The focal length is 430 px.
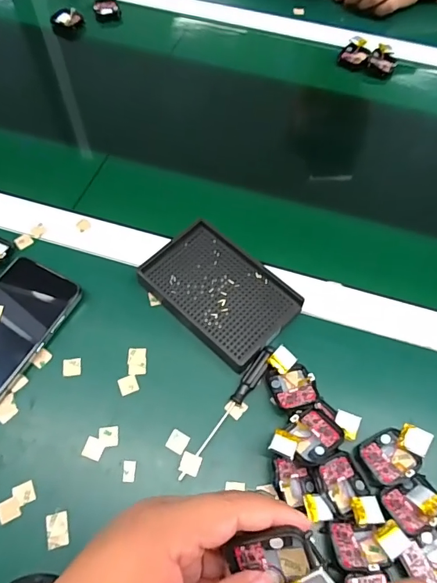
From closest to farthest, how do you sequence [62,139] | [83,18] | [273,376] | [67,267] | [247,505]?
[247,505]
[273,376]
[67,267]
[83,18]
[62,139]

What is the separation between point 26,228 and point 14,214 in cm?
2.6

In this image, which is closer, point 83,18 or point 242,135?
point 83,18

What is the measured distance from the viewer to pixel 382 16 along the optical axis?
0.672 meters

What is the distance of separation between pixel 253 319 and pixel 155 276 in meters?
0.101

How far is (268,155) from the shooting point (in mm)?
1107

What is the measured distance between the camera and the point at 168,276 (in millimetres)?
415

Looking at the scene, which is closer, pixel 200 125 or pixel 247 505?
pixel 247 505

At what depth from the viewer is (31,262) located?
422 mm

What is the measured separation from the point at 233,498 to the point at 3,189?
444 mm

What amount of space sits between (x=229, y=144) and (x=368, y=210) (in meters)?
0.390

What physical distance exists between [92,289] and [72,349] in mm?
62

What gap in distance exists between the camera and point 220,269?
0.421 m

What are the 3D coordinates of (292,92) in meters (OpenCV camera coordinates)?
(0.176, -0.471, 1.025)

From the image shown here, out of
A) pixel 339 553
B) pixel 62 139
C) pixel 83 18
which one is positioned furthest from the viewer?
pixel 62 139

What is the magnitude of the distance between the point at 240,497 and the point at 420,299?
30.7cm

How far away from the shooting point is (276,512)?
223 millimetres

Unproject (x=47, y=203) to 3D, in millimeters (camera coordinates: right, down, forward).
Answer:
(-192, -99, 485)

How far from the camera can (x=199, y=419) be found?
367mm

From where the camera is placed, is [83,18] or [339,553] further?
[83,18]

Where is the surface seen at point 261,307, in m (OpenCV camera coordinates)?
(0.040, 0.015, 0.404)

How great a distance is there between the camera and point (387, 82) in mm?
607

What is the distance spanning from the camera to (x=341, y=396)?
15.30 inches
